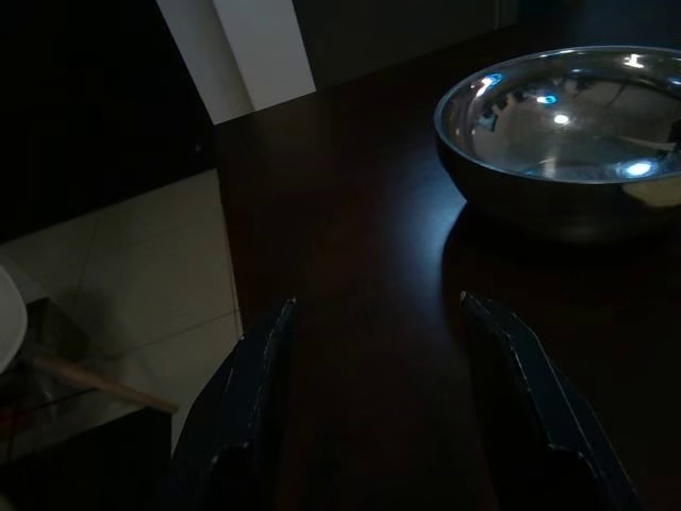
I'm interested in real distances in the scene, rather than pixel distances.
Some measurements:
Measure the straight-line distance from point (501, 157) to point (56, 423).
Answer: approximately 112 cm
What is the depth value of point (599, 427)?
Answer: approximately 7 cm
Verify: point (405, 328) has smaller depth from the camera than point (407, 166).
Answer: yep
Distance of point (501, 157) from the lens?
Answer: approximately 29 cm
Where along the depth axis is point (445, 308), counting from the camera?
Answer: approximately 24 cm
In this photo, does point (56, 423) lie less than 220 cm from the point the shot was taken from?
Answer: yep
